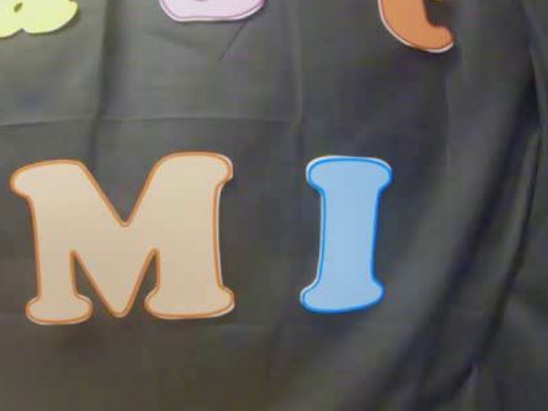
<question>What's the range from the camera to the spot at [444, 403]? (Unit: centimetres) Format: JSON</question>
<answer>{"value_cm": 82}</answer>
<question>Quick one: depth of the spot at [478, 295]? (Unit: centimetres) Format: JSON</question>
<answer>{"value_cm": 84}</answer>
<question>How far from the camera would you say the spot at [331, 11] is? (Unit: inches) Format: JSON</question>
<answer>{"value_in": 32}</answer>
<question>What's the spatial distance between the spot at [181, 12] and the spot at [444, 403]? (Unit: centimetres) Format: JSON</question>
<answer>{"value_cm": 107}</answer>
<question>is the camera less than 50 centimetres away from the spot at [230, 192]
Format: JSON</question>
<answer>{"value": false}</answer>
